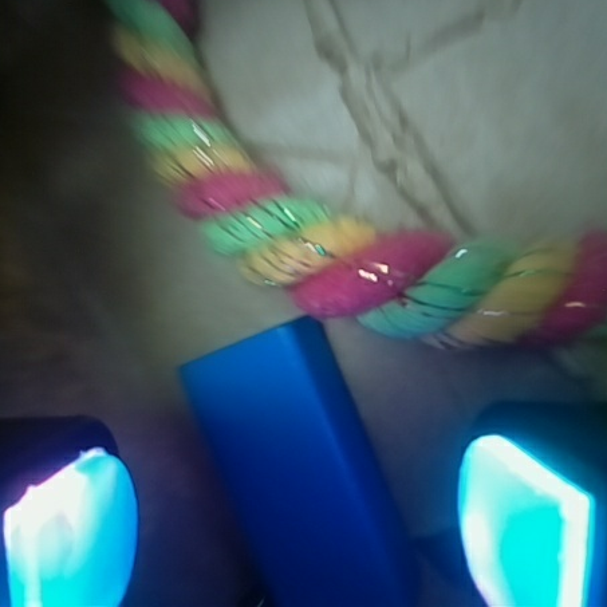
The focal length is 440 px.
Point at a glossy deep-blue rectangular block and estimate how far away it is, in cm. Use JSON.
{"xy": [302, 479], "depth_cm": 9.2}
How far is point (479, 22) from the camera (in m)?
0.09
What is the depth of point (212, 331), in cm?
10.9
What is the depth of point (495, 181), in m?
0.09
